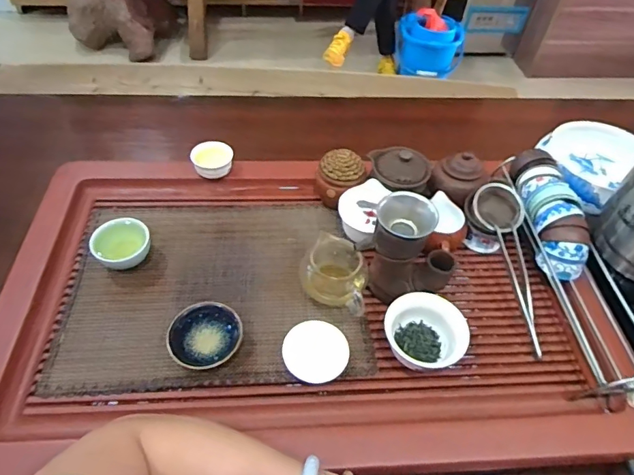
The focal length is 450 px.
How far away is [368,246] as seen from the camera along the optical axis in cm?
54.3

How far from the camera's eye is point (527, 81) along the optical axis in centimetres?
249.5

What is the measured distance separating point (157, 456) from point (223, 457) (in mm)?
56

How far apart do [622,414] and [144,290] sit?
595 mm

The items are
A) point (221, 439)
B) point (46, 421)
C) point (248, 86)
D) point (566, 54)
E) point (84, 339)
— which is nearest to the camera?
point (221, 439)

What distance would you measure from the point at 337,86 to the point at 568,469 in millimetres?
1380

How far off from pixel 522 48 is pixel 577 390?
247.5 cm

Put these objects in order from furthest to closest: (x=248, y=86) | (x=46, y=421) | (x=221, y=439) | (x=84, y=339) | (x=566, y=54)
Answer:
(x=566, y=54)
(x=248, y=86)
(x=84, y=339)
(x=46, y=421)
(x=221, y=439)

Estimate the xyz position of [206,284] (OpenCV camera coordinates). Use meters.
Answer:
(-0.148, 0.063, 0.607)

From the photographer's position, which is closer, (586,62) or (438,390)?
(438,390)

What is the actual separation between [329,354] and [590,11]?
2431 millimetres

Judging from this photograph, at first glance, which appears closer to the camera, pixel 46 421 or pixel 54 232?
pixel 46 421

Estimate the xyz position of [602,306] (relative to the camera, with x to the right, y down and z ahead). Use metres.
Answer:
(0.370, 0.090, 0.585)

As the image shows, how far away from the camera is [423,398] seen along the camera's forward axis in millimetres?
526

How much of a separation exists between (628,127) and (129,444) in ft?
3.052

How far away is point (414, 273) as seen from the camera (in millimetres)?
568

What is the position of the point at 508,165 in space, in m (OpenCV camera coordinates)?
(0.299, -0.112, 0.707)

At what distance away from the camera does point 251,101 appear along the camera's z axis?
3.131ft

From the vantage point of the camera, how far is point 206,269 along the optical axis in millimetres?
621

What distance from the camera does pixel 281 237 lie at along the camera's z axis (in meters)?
0.669

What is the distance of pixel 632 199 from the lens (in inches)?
23.13

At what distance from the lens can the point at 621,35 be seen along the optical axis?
227.4cm

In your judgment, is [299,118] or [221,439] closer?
[221,439]
